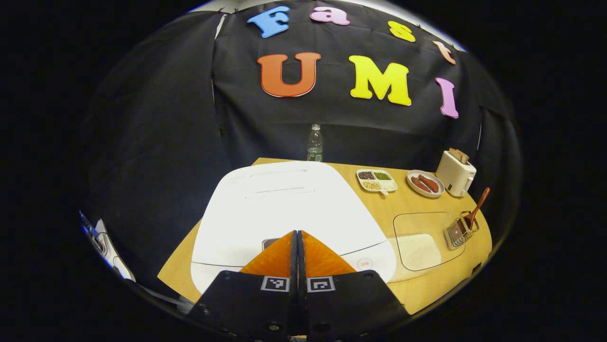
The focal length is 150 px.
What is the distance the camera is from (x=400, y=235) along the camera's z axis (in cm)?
31.3

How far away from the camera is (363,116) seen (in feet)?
2.189

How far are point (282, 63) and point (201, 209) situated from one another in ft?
3.218

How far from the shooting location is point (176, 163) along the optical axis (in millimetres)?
518

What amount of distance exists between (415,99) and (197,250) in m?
1.024

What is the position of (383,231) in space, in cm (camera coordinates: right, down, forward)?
(21.9, 18.2, 33.9)

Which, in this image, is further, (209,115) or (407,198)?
(209,115)

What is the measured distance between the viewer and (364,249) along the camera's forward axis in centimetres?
14.5

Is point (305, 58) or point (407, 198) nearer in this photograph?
point (407, 198)

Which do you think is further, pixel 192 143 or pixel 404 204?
pixel 192 143

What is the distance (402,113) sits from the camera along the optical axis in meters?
0.612

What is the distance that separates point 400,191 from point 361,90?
22.01 inches

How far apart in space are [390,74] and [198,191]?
1230 mm

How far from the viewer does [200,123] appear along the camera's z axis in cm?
59.2

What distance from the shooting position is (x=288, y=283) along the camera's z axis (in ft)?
0.210

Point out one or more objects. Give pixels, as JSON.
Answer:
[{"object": "white rice cooker", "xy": [284, 208]}]

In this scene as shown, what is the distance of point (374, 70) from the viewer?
0.526m

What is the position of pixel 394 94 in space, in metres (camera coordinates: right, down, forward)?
(0.472, -0.453, 0.572)
